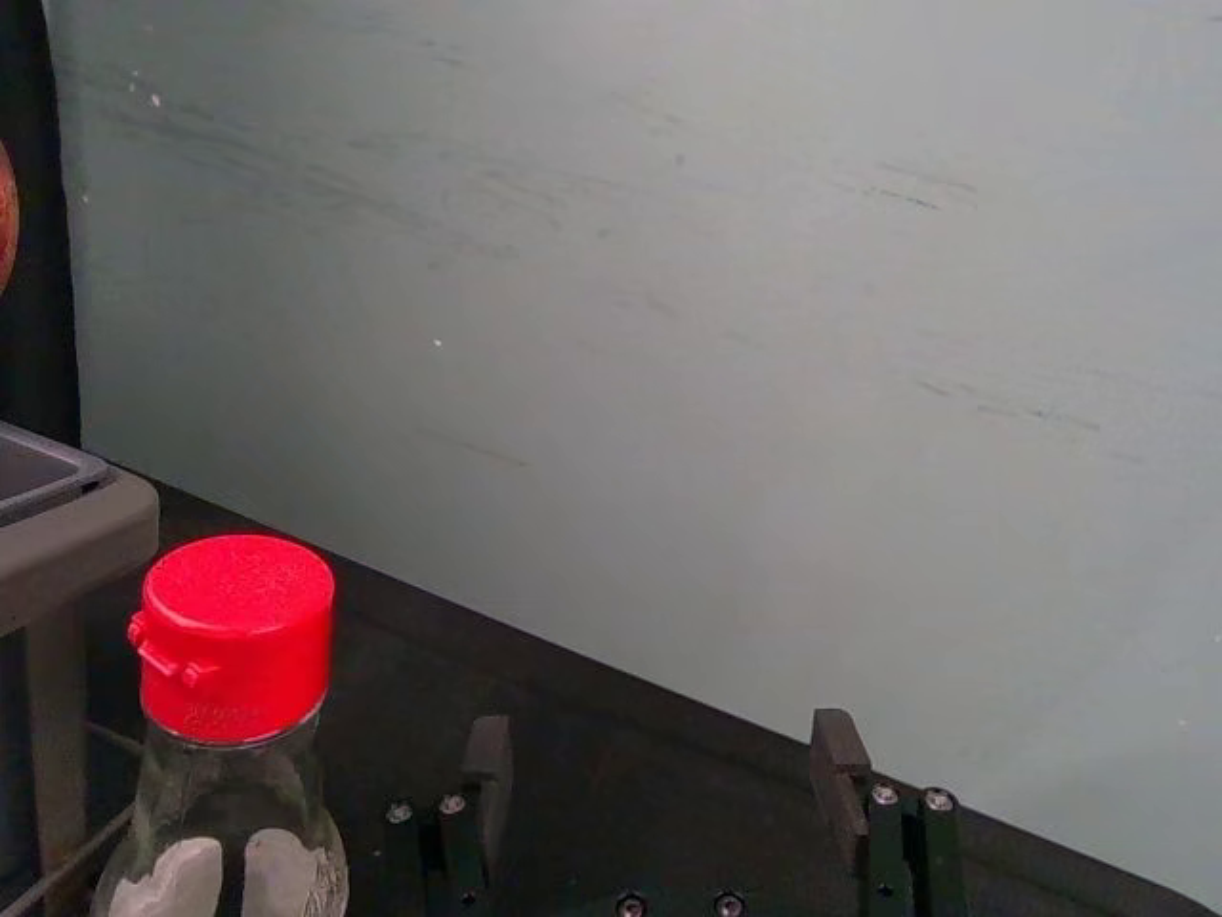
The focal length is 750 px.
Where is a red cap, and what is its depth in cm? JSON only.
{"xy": [231, 629], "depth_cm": 11.1}
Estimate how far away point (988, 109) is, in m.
0.510
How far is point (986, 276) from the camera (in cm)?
54.4
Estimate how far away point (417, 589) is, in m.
0.415
